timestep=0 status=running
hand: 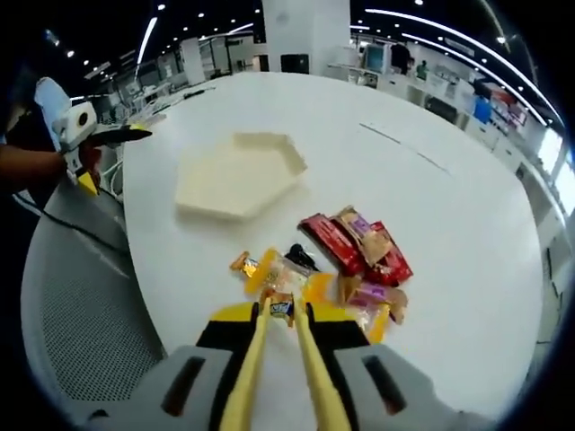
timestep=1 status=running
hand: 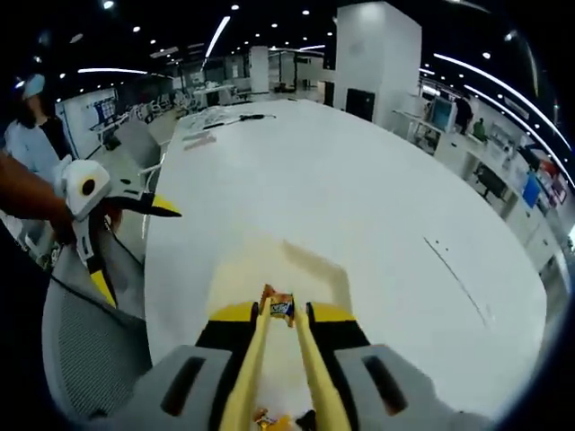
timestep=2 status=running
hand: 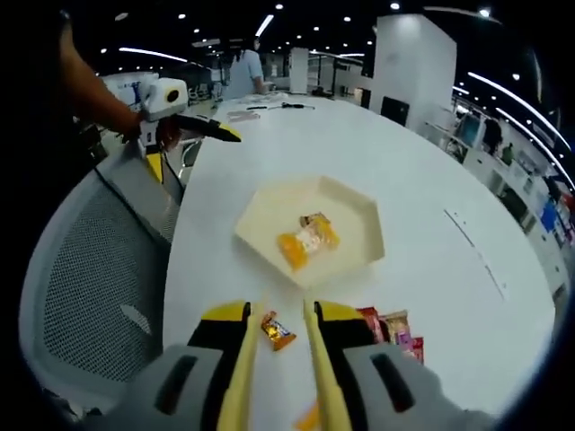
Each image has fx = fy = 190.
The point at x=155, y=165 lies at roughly 20.7 centimeters from the camera.
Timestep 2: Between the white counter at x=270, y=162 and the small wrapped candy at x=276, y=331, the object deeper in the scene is the white counter.
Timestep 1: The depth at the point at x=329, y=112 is 115.4 centimeters.
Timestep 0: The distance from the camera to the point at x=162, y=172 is 34.7 centimeters.
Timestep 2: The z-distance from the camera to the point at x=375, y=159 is 50.0 centimeters.
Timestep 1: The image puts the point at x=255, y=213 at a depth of 39.9 centimeters.
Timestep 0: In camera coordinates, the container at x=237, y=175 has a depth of 30.2 centimeters.
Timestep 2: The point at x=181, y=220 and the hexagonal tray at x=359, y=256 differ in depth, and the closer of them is the hexagonal tray at x=359, y=256.
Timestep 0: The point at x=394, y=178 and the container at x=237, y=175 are 27.2 centimeters apart.
